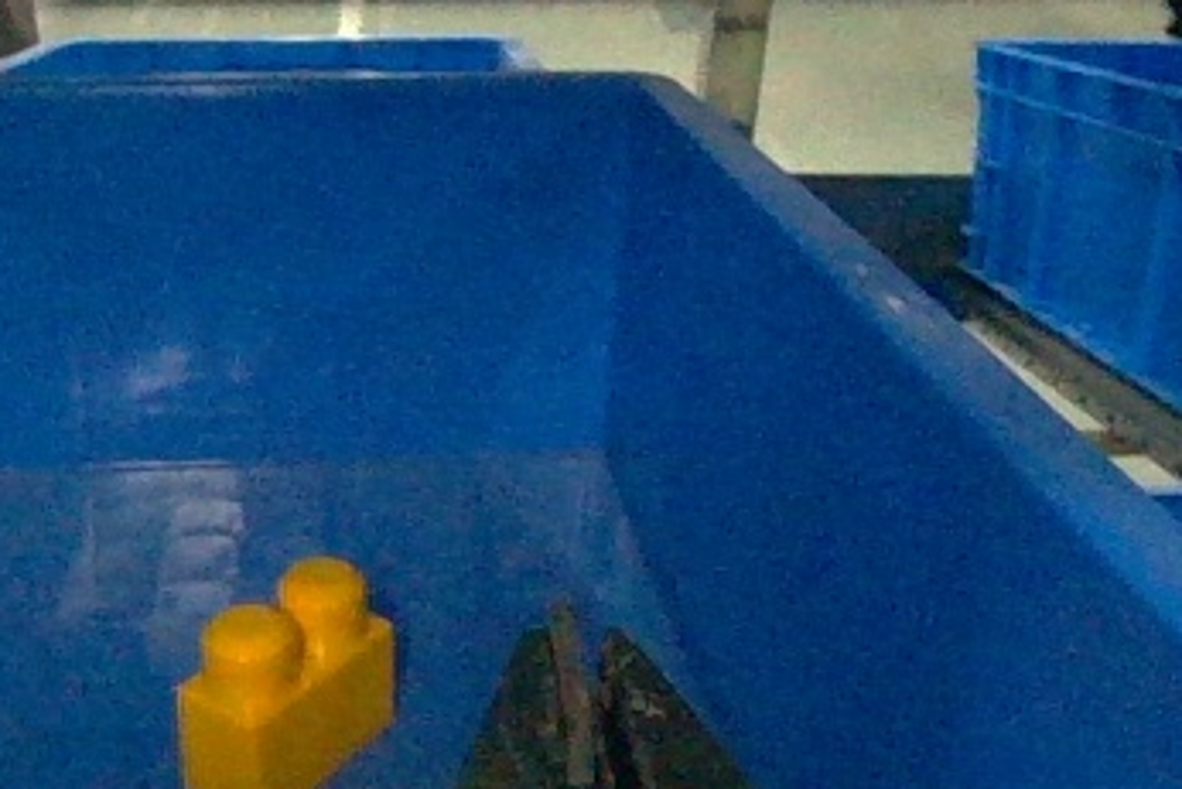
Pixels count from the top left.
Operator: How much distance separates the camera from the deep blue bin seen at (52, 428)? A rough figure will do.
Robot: about 59 cm
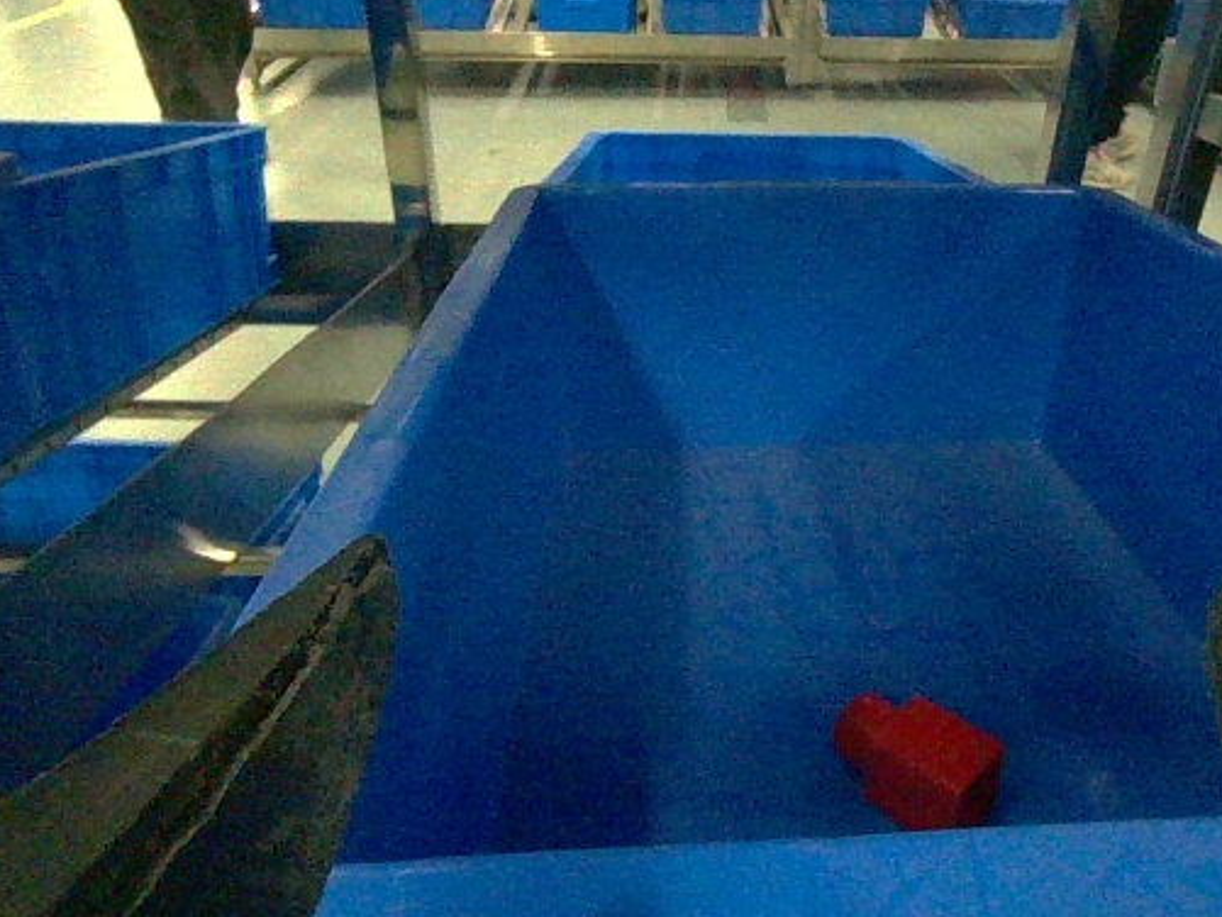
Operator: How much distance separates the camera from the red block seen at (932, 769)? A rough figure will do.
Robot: about 34 cm
